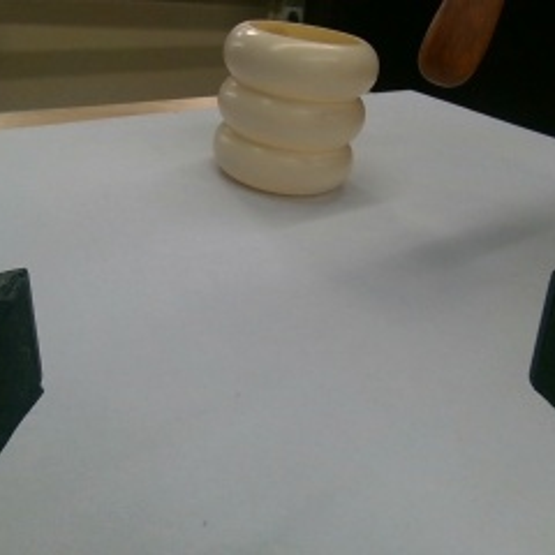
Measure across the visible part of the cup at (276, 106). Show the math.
Real span ~ 9.8 cm
Edges: (219, 99), (364, 117)
Span in the image = sqrt((364 - 219)**2 + (117 - 99)**2) = 146 px
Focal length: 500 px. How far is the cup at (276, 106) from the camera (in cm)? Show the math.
Depth = focal length * real span / span in the image = 500 * 9.8 / 146 = 33.6 cm
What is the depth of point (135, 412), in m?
0.183
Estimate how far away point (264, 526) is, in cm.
15.3
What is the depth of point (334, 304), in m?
0.256
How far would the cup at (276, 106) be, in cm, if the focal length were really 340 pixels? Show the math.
Depth = focal length * real span / span in the image = 340 * 9.8 / 146 = 22.8 cm
